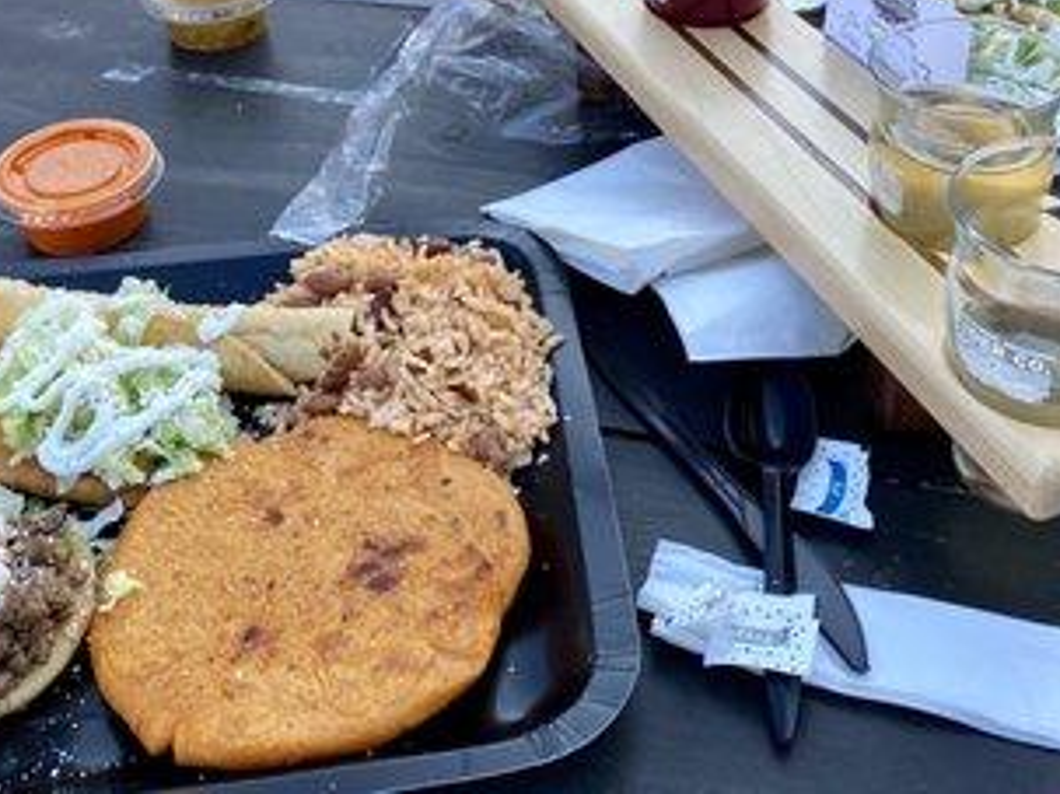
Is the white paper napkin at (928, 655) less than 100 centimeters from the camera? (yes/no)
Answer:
yes
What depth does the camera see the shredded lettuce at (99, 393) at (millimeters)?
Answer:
823 millimeters
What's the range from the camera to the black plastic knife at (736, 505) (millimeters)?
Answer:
812 millimeters
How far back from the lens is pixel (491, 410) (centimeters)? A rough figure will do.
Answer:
84 centimeters
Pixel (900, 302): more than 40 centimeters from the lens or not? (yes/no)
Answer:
yes
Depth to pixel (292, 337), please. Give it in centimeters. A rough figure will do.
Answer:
86 centimeters
